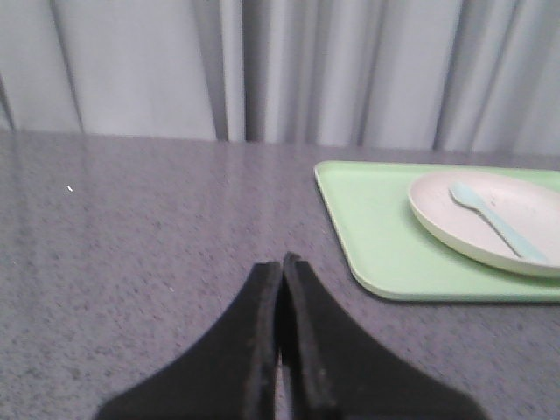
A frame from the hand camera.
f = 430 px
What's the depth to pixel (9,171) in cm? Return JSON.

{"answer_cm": 51.4}

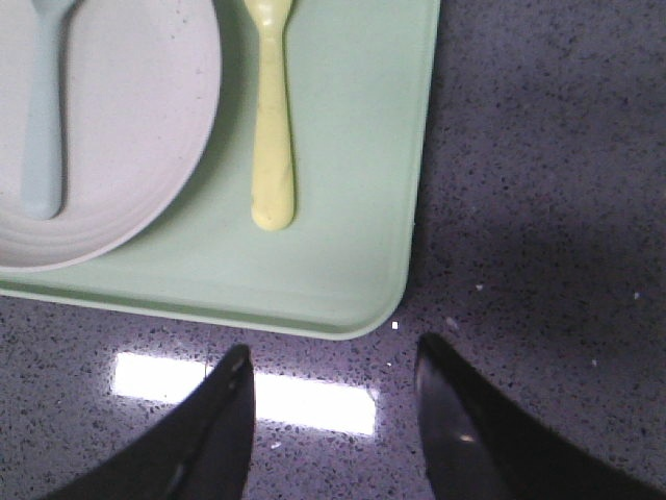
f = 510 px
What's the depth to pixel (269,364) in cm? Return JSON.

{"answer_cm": 26.2}

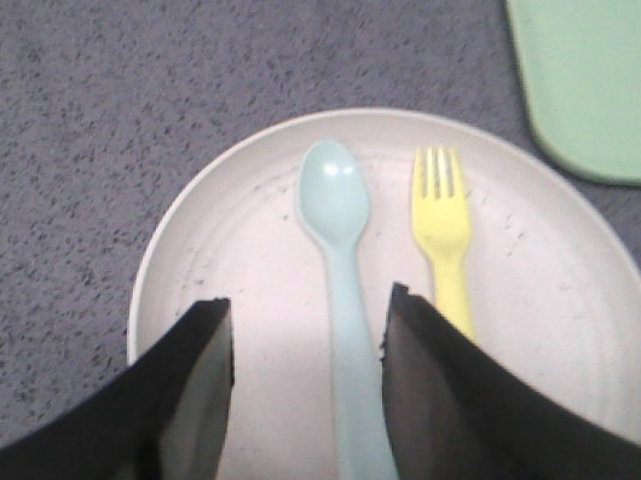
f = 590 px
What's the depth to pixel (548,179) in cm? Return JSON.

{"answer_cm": 26.8}

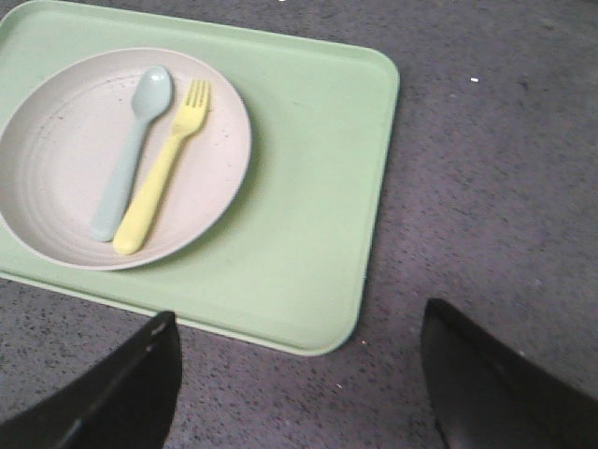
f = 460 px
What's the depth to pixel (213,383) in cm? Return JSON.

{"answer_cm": 30.4}

